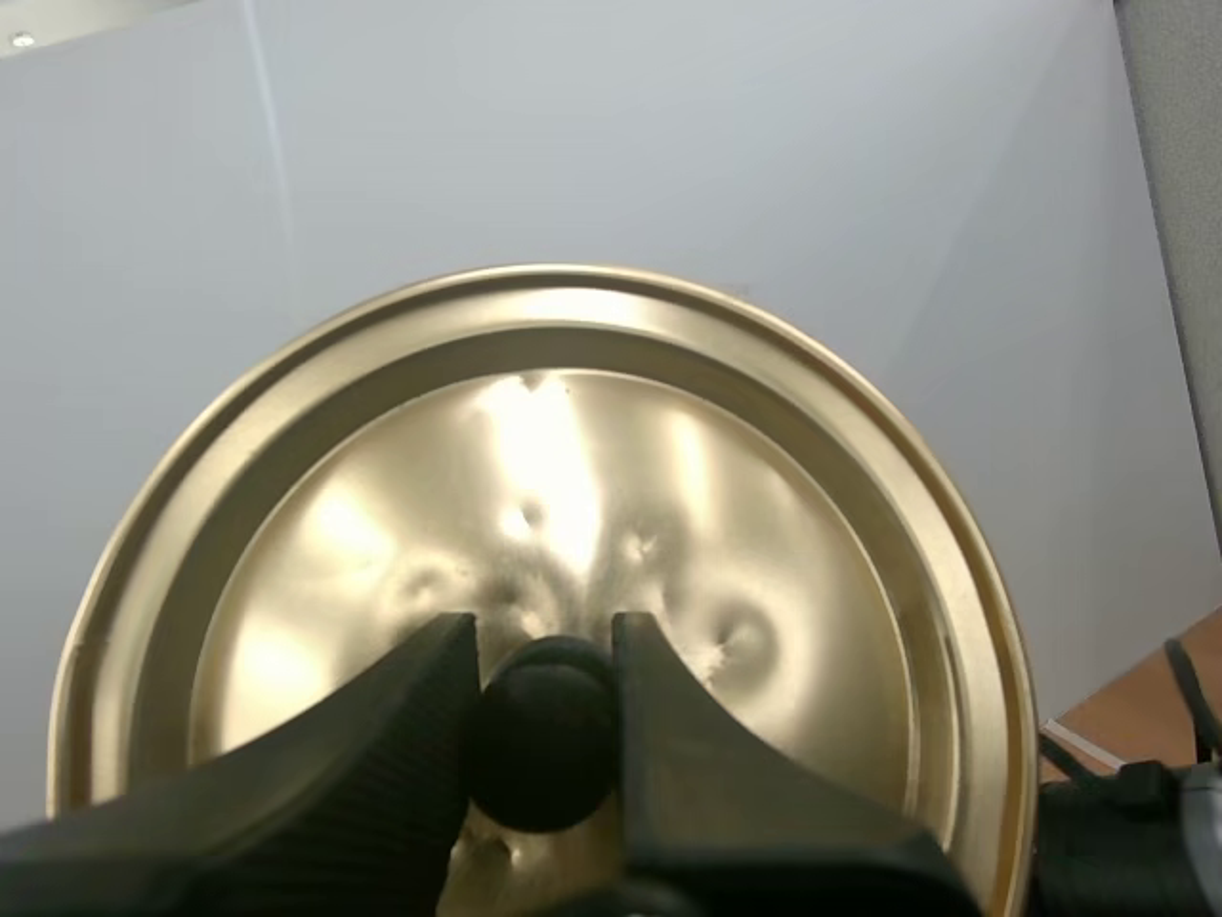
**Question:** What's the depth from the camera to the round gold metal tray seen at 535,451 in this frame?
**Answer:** approximately 0.15 m

